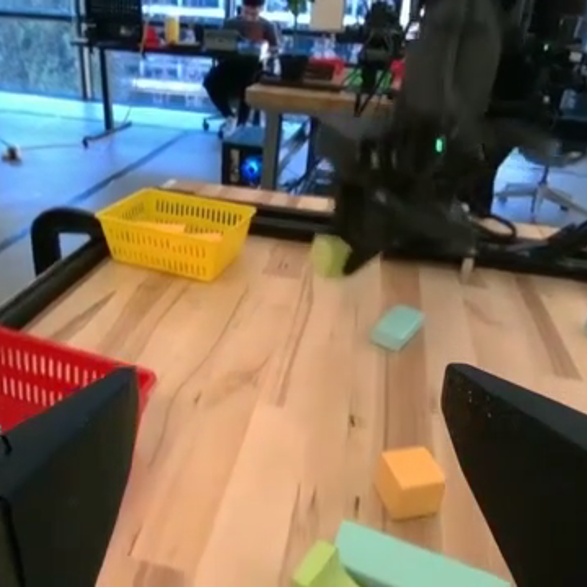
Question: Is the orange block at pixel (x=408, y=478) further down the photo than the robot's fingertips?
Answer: Yes

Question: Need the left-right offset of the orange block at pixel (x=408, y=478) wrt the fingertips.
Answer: Right 8.8 centimetres

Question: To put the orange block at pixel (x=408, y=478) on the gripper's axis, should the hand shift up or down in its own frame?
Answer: Down

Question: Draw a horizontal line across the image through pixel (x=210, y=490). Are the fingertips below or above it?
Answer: Above

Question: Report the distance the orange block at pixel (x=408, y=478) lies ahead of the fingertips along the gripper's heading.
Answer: ~16.1 centimetres

